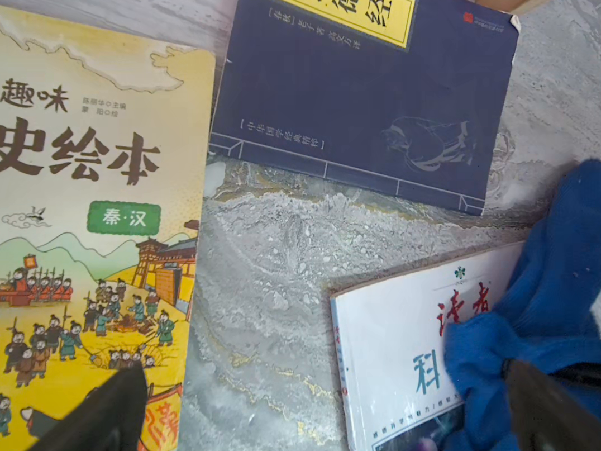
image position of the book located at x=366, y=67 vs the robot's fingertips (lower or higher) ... higher
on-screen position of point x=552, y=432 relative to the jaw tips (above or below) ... below
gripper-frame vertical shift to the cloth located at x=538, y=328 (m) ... down by 0.101
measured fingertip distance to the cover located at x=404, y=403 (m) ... 0.161
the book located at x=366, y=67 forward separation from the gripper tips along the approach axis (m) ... 0.168
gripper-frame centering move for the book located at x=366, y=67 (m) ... right by 0.024; up by 0.037
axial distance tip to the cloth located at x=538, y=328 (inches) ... 4.2
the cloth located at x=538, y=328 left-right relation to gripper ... right
